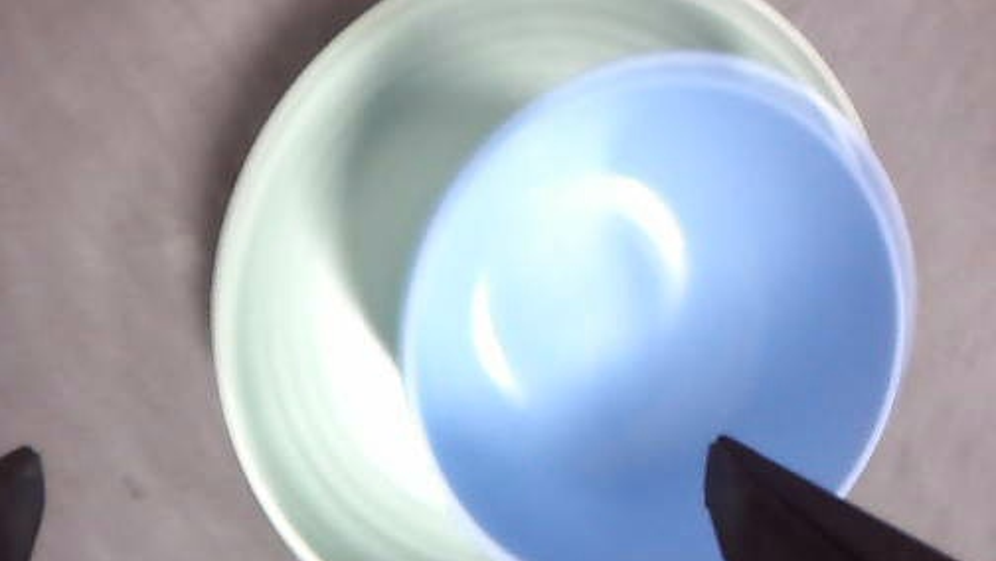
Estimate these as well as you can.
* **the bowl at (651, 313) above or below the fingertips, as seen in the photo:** above
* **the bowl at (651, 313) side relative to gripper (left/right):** right
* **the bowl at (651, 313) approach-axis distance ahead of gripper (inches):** 5.7
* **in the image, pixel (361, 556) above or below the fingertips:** below
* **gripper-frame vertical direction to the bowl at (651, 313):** down
